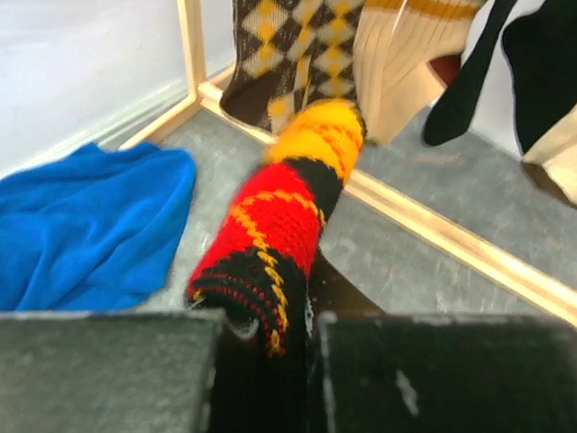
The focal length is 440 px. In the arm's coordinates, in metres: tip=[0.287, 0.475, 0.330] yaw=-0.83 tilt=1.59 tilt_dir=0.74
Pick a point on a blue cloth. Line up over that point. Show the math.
Blue cloth: at (78, 232)
Going straight down, the gripper lands at: (259, 424)
Error right in the image: about -0.196 m
Error up in the image: about 0.174 m
Image right, in the arm's axes = (cos(yaw), sin(yaw)) = (cos(-0.83), sin(-0.83)) = (0.675, -0.738)
Image up, in the arm's axes = (-sin(yaw), cos(yaw)) = (0.738, 0.675)
Move = error right * image right + error up * image up = -0.196 * (0.675, -0.738) + 0.174 * (0.738, 0.675) = (-0.004, 0.262) m
New position = tip + move = (0.287, 0.475) + (-0.004, 0.262) = (0.283, 0.737) m
Distance to move = sqrt((-0.004)^2 + 0.262^2) = 0.262 m
Lined up already (within 0.02 m)? 0.262 >= 0.02, so no
